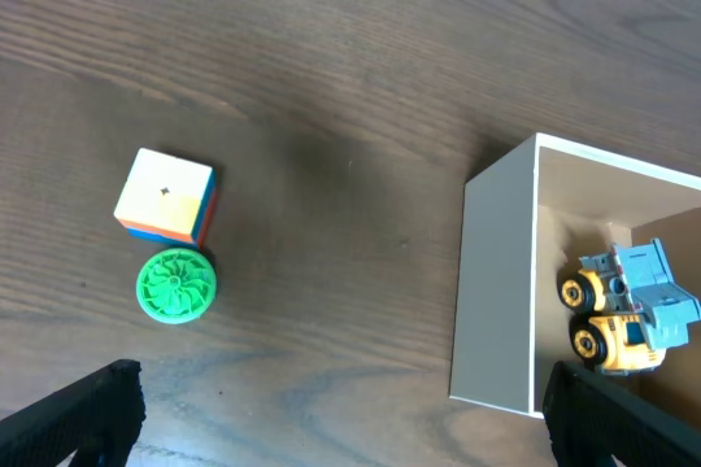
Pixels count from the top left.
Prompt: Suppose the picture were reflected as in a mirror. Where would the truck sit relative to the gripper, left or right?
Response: left

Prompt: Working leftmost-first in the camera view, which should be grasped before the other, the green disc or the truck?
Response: the green disc

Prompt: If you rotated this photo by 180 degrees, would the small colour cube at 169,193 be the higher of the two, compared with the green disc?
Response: no

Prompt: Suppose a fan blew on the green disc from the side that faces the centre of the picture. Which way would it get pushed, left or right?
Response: left

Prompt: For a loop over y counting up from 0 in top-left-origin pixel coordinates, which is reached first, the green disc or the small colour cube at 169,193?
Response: the small colour cube

